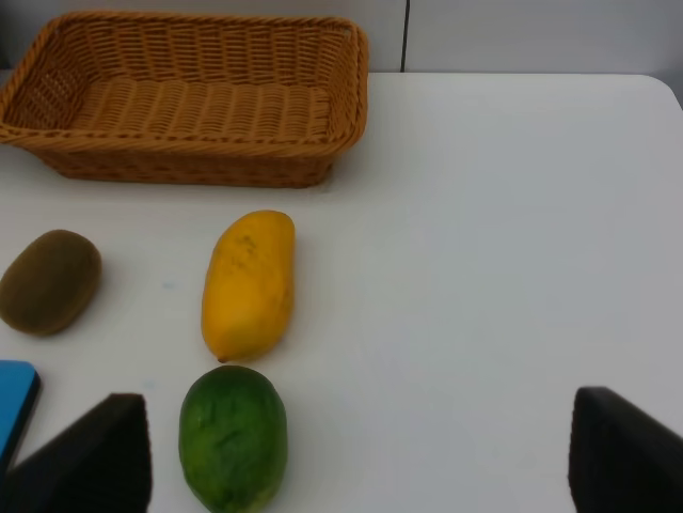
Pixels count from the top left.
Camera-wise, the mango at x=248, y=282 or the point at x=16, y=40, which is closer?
the mango at x=248, y=282
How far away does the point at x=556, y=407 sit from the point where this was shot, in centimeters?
40.5 centimeters
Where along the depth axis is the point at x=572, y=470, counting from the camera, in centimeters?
11.9 centimeters
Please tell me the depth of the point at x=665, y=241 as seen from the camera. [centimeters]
49.4 centimeters
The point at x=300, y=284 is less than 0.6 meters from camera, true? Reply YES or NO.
YES
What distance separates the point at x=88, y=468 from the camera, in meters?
0.094 meters
